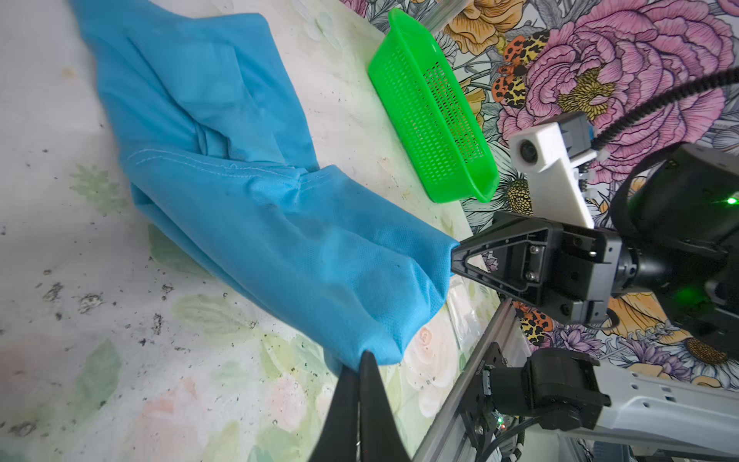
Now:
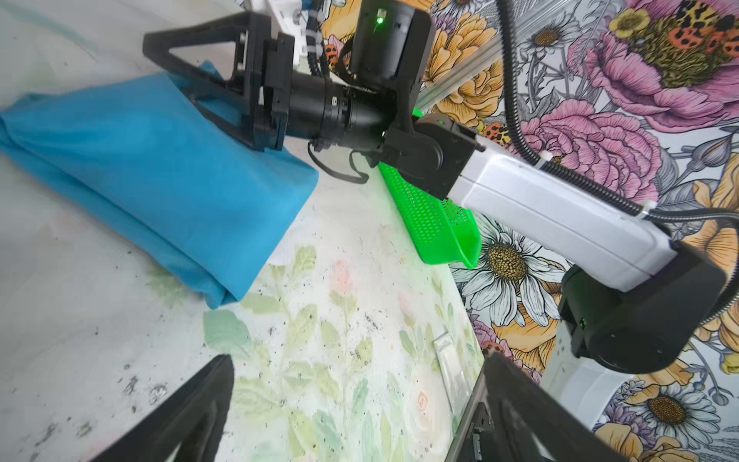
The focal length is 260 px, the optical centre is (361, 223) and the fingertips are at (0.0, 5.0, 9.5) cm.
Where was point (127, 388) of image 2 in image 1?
[49, 294]
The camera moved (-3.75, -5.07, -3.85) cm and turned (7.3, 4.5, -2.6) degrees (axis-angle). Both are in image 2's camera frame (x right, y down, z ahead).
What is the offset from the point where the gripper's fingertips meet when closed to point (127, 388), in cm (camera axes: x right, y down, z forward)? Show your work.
Match in image 1: (49, 294)
Lens distortion: small
Corrected for the turn = (49, 294) rotated by (-7.3, -4.5, 2.6) degrees = (-27, 324)
Parallax in x = -27 - 127 = -154 px
Pixels from centre = -27 - 361 = -388 px
Depth = (focal length * move right - pixels from centre * move ahead) / parallax = (260 * (-3.75) - (-388) * (-3.85)) / (-154) = (-975 - 1493.8) / (-154) = -2468.8 / (-154) = 16.0 cm
Right of the camera ~ -14.5 cm
Down from the camera ~ 9.5 cm
Offset = (right, down, depth) - fingertips = (-14.5, 9.5, 16.0) - (0.0, 5.0, 9.5) = (-14.5, 4.5, 6.5) cm
Between the fingers? no
